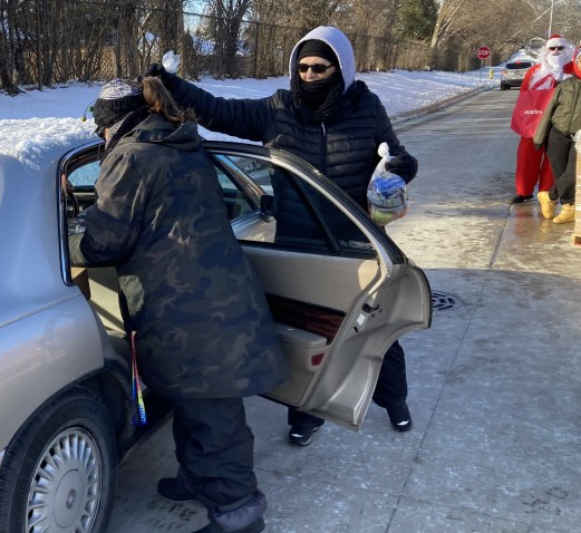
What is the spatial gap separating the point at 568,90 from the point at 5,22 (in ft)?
36.2

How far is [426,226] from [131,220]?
5.74 metres

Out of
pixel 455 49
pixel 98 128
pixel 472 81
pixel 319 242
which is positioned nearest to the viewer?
pixel 98 128

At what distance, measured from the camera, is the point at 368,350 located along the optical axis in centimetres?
315

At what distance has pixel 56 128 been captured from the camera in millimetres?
3019

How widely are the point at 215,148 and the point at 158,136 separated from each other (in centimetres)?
55

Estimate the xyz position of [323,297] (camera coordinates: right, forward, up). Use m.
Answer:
(0.14, 3.07, -0.13)

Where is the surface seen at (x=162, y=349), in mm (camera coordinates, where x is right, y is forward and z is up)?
(-444, 2518, -288)

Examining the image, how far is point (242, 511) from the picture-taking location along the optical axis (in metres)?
2.66

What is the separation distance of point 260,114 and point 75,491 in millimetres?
1877

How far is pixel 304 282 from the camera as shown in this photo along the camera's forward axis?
3.10 metres

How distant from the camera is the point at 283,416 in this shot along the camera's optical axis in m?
3.78

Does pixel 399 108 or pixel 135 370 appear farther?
pixel 399 108

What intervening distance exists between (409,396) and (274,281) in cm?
124

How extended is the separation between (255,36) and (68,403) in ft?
79.2

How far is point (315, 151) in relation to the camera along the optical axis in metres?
3.37

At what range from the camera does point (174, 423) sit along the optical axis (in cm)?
281

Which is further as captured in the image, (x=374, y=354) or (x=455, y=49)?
(x=455, y=49)

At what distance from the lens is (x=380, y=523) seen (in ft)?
9.28

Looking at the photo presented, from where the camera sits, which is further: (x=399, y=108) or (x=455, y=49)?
(x=455, y=49)

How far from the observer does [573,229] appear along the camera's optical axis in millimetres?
7493

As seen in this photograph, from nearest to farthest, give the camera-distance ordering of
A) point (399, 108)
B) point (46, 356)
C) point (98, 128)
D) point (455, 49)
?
point (46, 356) < point (98, 128) < point (399, 108) < point (455, 49)

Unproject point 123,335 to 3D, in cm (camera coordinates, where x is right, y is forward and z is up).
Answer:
(-72, 311, -29)
